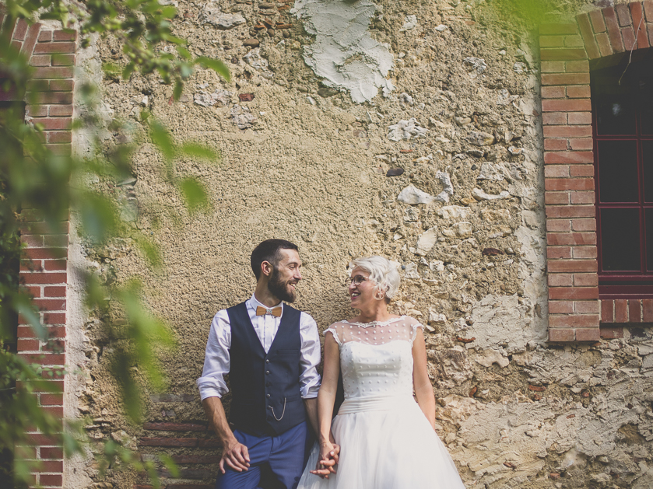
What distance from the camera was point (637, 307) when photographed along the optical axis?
3315mm

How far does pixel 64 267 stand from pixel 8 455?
3.87ft

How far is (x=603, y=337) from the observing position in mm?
3329

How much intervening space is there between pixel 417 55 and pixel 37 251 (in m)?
2.66

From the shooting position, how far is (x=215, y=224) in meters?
3.37

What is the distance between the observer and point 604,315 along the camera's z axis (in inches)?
130

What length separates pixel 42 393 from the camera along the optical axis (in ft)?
10.6

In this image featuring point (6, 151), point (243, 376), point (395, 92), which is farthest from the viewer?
point (395, 92)

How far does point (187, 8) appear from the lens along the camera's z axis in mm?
3480

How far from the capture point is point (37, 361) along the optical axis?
316 centimetres

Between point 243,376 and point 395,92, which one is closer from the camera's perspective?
point 243,376

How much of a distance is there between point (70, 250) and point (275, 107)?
1582mm

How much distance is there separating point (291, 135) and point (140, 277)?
1.31 m

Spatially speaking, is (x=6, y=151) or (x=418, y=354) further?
(x=418, y=354)

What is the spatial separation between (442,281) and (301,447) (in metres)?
1.29

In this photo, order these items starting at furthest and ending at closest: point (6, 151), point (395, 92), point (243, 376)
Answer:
point (395, 92)
point (243, 376)
point (6, 151)

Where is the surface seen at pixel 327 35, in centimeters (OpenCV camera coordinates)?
(0, -135, 347)

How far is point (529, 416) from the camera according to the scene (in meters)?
3.27

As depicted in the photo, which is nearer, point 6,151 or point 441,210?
point 6,151

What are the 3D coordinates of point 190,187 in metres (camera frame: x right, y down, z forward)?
(-0.19, -0.08, 0.75)

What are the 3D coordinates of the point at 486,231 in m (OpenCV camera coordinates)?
(0.99, -0.08, 3.38)

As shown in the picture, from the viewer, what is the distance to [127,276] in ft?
10.9

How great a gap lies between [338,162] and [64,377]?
7.05 ft
